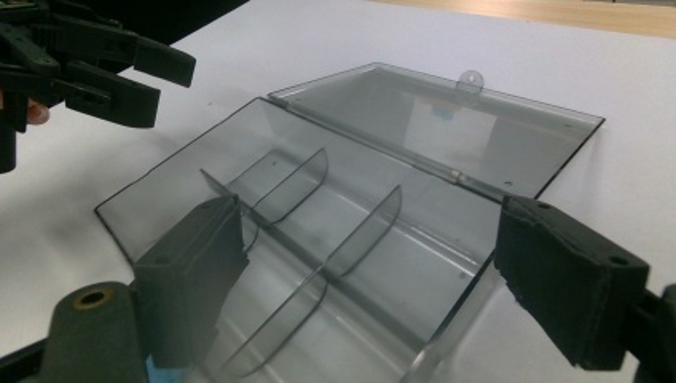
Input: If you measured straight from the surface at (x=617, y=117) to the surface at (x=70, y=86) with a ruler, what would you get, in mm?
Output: 306
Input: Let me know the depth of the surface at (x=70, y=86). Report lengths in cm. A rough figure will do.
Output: 16
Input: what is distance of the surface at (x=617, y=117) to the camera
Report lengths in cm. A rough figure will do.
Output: 22
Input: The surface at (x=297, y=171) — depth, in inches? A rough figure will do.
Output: 8
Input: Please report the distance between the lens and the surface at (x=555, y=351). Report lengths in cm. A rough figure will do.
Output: 14
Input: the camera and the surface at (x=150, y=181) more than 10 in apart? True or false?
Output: False
